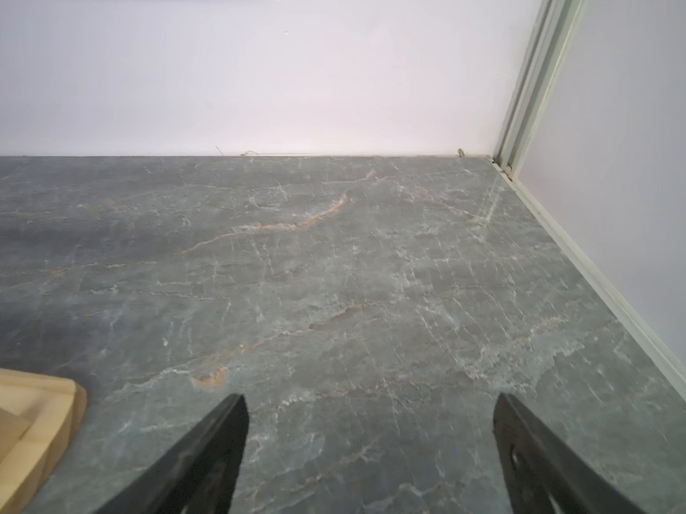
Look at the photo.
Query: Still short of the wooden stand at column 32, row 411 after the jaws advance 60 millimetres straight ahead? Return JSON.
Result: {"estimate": false}
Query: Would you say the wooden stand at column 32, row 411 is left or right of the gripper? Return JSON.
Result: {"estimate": "left"}
